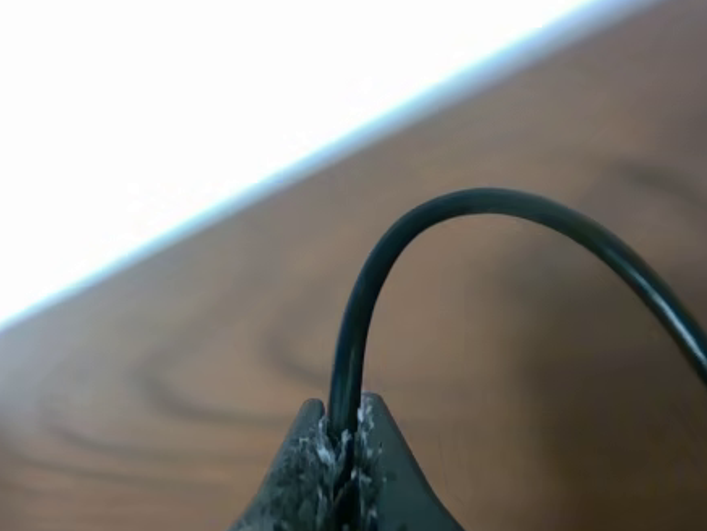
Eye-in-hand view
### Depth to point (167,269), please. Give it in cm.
31.5 cm

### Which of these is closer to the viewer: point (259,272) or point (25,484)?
Point (259,272)

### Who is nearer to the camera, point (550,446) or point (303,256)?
Point (550,446)

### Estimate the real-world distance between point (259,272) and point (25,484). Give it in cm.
19.5 cm

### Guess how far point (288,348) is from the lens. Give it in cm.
21.6 cm

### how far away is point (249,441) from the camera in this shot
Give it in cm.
20.4 cm

